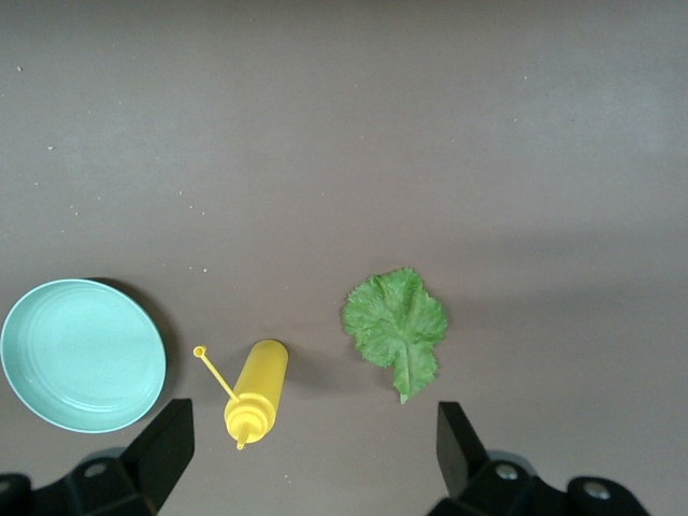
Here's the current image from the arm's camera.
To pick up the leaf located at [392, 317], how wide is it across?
about 11.3 cm

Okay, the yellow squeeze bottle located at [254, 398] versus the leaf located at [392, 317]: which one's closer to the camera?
the yellow squeeze bottle

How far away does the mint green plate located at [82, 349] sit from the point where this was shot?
about 51.7 cm

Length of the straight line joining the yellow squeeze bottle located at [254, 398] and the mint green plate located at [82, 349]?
about 28.0 cm

